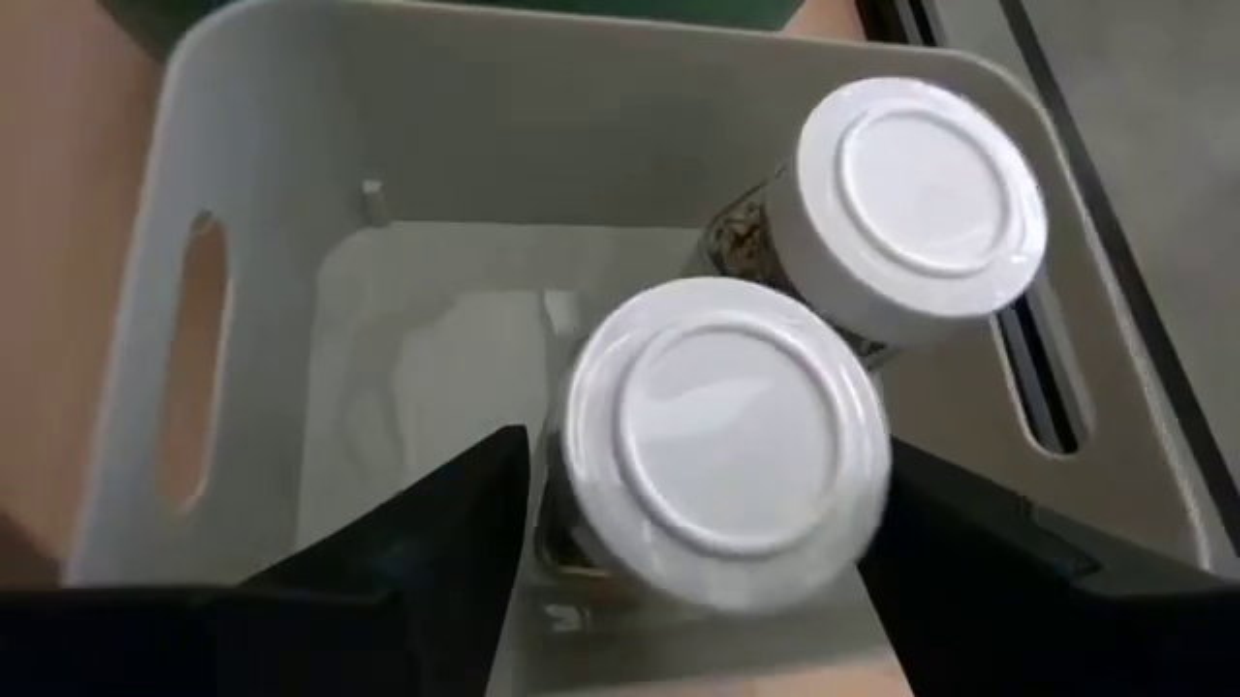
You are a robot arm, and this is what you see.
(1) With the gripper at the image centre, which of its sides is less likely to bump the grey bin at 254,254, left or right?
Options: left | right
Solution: right
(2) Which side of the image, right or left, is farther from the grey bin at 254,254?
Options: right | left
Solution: right
